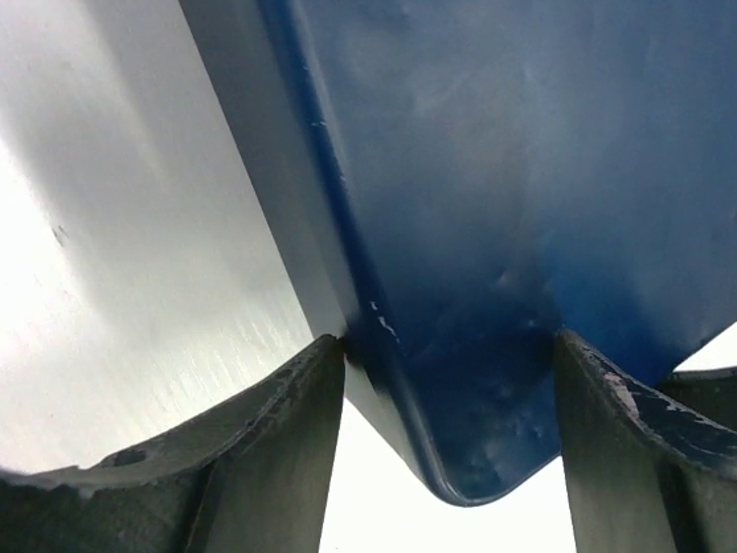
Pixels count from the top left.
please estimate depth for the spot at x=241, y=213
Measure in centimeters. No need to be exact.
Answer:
17 cm
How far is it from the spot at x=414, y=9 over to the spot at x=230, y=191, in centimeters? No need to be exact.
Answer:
8 cm
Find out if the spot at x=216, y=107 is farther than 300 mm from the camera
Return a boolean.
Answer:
false
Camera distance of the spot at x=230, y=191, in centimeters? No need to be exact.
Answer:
16 cm
